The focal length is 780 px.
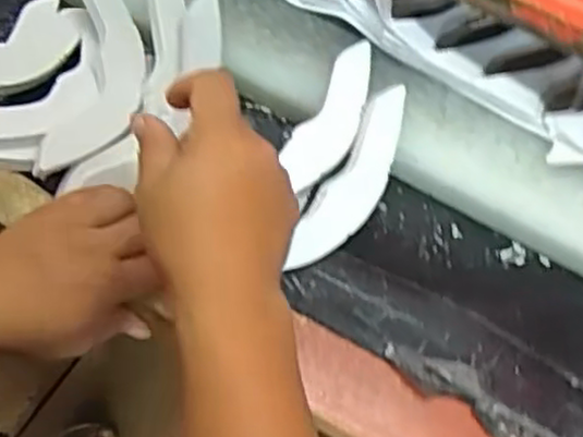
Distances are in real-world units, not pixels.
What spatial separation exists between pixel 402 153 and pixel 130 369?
88.3 cm

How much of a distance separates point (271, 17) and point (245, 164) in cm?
26.2

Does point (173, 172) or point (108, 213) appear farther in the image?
point (108, 213)

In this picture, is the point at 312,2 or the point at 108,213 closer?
the point at 108,213

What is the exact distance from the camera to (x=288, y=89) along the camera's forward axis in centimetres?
57.8

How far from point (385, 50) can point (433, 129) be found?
0.07 m

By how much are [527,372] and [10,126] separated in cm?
37.9

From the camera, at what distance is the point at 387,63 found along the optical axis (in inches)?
23.38

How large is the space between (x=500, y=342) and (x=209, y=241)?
0.25 metres

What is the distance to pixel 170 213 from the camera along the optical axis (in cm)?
37.4

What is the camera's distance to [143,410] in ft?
4.30

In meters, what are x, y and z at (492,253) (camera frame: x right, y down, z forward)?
(0.146, 0.026, 0.583)

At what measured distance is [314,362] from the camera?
52.2 cm

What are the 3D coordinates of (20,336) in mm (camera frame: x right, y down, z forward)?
(-157, 68, 438)

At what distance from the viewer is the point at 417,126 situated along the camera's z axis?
575 mm

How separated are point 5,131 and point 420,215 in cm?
30.2

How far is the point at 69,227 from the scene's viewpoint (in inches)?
18.02

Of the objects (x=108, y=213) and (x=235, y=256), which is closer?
(x=235, y=256)

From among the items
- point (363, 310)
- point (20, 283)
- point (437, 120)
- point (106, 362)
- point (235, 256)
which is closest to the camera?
point (235, 256)

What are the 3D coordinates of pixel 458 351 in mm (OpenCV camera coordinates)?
(111, 89, 527)

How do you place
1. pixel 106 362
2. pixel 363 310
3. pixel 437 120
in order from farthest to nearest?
pixel 106 362 → pixel 437 120 → pixel 363 310

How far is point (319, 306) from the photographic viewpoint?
1.734ft

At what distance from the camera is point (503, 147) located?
59.3cm
